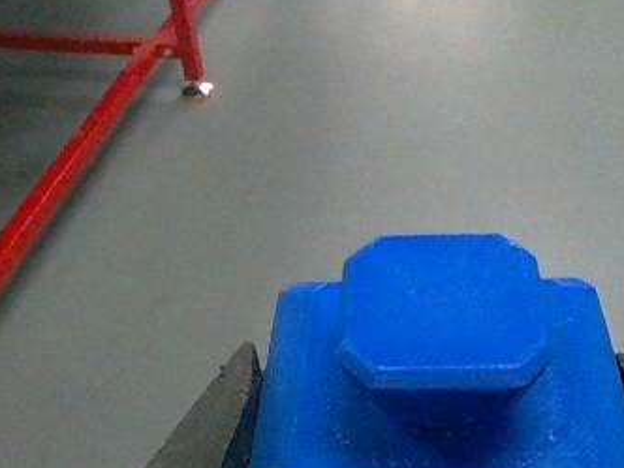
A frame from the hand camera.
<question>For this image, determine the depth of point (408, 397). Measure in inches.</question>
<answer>2.7 in.</answer>
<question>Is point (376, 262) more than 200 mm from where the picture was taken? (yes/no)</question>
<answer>No.</answer>
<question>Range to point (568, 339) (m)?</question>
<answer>0.087 m.</answer>
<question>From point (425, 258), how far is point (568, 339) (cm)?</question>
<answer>2.2 cm.</answer>
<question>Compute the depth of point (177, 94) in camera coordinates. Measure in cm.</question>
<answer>202.3 cm.</answer>
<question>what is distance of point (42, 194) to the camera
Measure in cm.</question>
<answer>148.1 cm.</answer>
